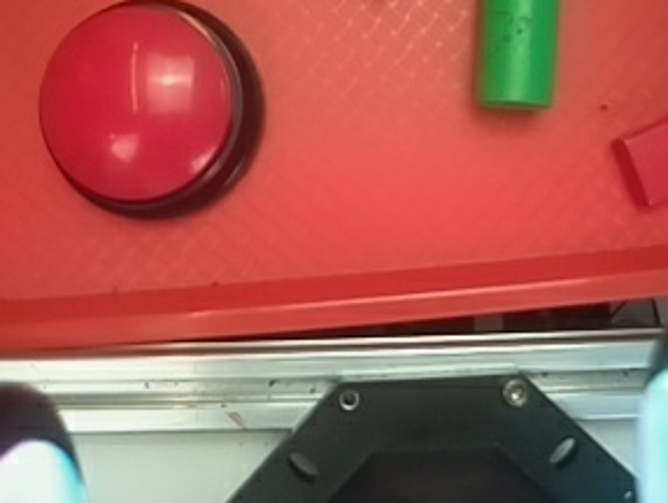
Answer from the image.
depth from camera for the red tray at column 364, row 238 Somewhere near 30.6 cm.
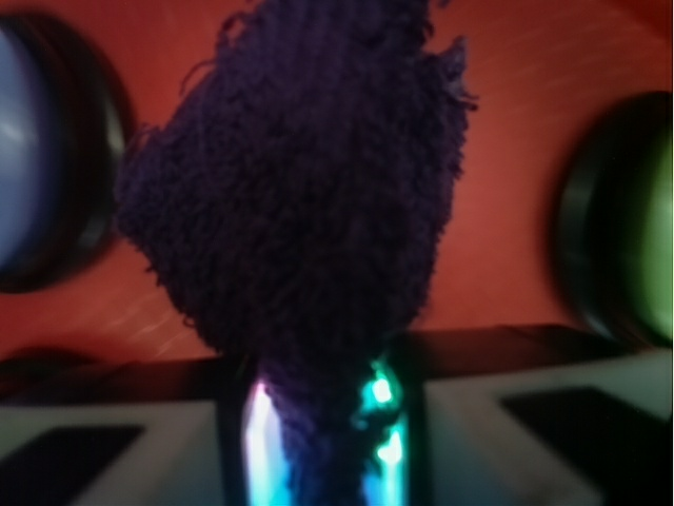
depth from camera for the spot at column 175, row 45 Somewhere near 9.0 cm.
